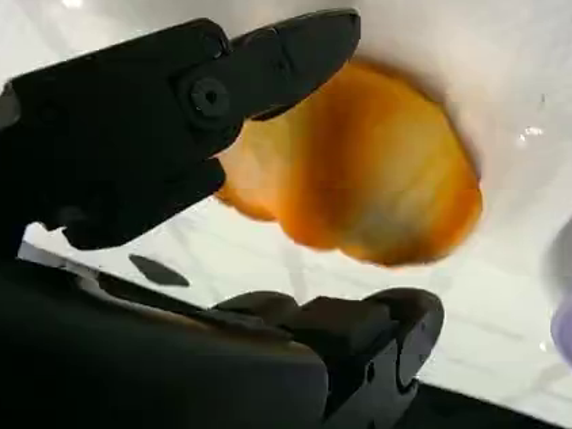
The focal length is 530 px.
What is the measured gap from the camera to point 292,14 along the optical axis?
0.517 feet

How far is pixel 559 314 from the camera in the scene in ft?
0.601

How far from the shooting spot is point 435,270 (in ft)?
0.857

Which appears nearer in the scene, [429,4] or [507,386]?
[429,4]

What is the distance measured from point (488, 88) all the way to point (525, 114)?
14 millimetres

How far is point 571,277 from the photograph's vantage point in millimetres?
213

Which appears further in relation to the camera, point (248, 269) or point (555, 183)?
point (248, 269)

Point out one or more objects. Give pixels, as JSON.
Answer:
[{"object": "roll", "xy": [357, 170]}]

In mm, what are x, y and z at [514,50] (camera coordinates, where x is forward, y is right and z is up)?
(134, 59, 43)

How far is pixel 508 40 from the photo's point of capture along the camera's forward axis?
13.2 cm

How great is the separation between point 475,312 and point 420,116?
16.8cm

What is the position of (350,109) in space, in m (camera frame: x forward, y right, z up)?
(0.154, 0.019, 0.031)

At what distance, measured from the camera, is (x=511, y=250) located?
0.215 meters

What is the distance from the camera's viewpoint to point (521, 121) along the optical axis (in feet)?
0.500

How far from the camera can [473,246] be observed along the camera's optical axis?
0.225 m

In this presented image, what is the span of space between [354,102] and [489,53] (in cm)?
3.9

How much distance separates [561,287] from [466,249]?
0.045m

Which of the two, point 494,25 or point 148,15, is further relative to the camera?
point 148,15
